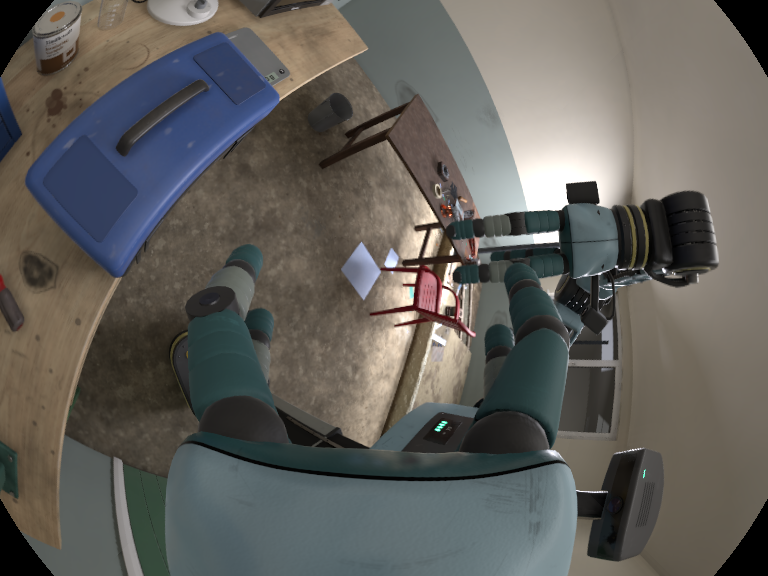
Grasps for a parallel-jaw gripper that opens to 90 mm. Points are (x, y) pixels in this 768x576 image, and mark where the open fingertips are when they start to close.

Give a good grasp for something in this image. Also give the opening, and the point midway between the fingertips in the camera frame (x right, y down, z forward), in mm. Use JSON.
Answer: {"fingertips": [[155, 104], [172, 122]], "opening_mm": 43, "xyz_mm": [-290, -230, 206]}

